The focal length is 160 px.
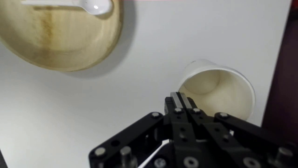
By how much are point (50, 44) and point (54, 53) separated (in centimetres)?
1.9

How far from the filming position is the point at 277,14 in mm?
347

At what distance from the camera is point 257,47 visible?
37.0 centimetres

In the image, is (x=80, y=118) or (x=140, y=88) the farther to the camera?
(x=80, y=118)

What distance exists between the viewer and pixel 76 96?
1.341ft

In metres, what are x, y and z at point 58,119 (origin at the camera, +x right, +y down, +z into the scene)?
(-0.239, 0.097, 0.432)

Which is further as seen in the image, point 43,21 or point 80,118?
point 80,118

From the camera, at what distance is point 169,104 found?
143 mm

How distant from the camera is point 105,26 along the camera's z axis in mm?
324

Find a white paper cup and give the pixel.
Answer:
(223,93)

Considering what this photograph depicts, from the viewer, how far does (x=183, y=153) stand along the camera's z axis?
0.08 meters

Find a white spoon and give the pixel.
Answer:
(96, 6)

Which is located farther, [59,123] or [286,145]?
[59,123]

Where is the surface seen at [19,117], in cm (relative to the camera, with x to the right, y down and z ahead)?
(-33.9, 9.0, 42.8)

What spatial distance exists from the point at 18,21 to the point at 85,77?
0.17 m

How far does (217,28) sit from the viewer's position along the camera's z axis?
35.4 centimetres

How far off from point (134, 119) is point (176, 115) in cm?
32.8

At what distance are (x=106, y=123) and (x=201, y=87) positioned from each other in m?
0.29

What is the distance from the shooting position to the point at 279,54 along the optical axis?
0.47 meters
